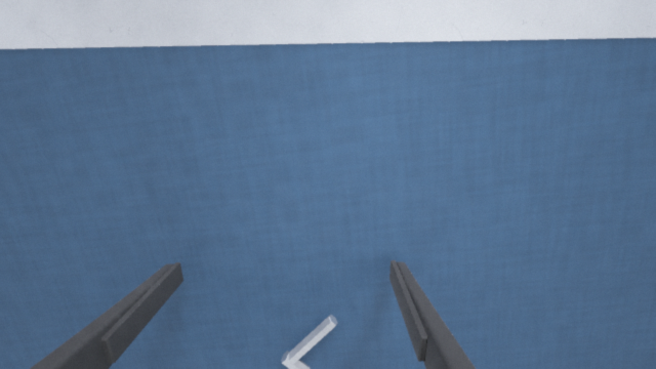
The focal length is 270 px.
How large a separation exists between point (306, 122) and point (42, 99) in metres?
0.112

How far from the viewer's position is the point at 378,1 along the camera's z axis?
0.336ft

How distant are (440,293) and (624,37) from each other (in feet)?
0.424

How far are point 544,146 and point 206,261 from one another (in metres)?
0.162

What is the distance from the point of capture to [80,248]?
5.15 inches

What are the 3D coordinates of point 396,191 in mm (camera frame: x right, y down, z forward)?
(31, 3, 121)

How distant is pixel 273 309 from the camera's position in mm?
138

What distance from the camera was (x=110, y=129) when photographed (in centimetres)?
11.6

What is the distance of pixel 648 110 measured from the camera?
0.365ft

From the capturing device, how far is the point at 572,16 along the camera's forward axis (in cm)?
10.3

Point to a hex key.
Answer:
[306,343]

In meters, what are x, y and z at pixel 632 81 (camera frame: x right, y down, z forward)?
(0.123, -0.041, 0.109)

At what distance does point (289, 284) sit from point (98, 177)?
0.329 ft

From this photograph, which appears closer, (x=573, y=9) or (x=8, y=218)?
(x=573, y=9)

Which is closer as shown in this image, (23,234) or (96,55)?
(96,55)

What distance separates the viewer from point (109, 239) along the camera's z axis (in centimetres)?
12.9

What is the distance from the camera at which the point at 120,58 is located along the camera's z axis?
4.29 inches
